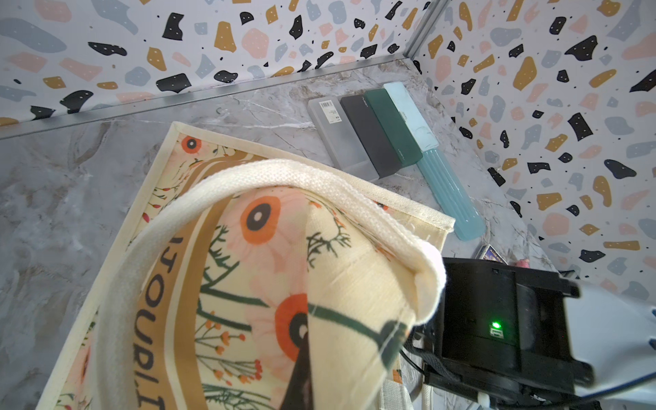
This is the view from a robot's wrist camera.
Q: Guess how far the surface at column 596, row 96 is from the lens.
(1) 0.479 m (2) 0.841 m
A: 1
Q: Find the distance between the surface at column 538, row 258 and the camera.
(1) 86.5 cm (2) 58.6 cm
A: 2
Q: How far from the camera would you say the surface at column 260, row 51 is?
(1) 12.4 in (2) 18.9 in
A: 2
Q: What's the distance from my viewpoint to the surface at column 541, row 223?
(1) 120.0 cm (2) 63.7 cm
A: 2
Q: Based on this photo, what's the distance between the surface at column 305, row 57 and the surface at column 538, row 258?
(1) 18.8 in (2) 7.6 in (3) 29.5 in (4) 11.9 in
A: 3
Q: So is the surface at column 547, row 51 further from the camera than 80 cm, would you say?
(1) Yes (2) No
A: 2
